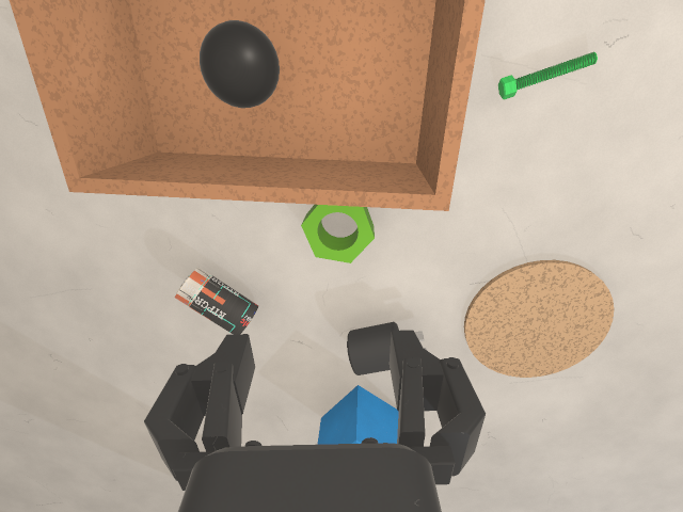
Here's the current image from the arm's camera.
**Question:** I'm checking: the battery at (217, 301) further than 10 cm from the camera?
**Answer:** Yes.

**Question:** From where this photo was taken, how far away is the point at (438, 334)?
**Answer:** ~26.3 cm.

**Question:** Is the charger at (371, 348) more than 40 cm from where the picture was taken?
**Answer:** No.

**Question:** depth of the coaster at (538, 318)
**Answer:** ~24.6 cm.

**Question:** At what distance from the camera does the nut at (333, 243) appear?
**Answer:** ~22.3 cm.

